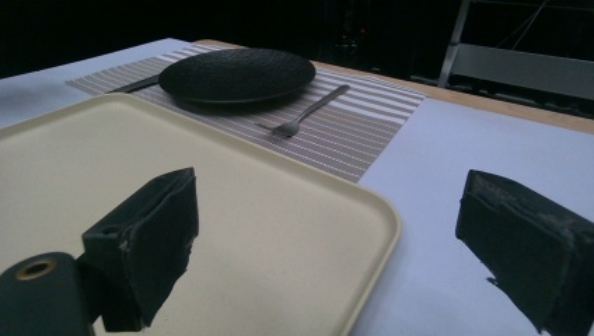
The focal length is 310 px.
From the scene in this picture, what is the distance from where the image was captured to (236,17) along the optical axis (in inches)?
51.42

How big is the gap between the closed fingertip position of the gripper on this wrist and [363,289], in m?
0.09

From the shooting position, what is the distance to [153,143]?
0.991ft

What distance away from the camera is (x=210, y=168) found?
0.883 feet

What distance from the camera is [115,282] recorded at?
60 mm

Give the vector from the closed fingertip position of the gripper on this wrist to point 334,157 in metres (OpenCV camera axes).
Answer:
(0.027, -0.016, 0.176)

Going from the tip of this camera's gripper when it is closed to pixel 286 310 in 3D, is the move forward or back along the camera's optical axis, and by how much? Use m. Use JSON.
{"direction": "forward", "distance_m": 0.054}

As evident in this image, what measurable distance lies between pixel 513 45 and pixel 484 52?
18.5 centimetres

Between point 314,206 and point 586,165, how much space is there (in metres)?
0.26

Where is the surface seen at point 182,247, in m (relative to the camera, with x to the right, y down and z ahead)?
(-0.030, 0.021, 0.079)

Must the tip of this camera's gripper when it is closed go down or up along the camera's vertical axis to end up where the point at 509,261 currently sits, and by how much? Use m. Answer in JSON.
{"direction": "down", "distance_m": 0.017}

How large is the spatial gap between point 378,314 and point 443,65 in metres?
1.64

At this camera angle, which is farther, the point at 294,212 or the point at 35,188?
the point at 35,188

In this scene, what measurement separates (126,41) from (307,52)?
885mm

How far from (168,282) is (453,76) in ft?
6.17

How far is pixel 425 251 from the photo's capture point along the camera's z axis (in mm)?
201

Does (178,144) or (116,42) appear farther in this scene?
(116,42)

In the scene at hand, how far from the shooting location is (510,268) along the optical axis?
7.6cm

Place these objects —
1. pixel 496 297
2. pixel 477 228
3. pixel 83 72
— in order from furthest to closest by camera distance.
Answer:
pixel 83 72
pixel 496 297
pixel 477 228

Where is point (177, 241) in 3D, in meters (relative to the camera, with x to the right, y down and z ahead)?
(-0.030, 0.019, 0.076)

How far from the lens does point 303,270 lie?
0.19 meters

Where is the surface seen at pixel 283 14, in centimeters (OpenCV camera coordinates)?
(-6.1, -73.5, 145.7)

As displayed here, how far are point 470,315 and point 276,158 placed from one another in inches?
6.95

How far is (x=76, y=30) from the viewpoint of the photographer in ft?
2.45

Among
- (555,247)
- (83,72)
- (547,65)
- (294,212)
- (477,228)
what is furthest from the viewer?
(547,65)

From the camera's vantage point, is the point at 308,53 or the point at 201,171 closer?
the point at 201,171

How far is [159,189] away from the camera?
75mm
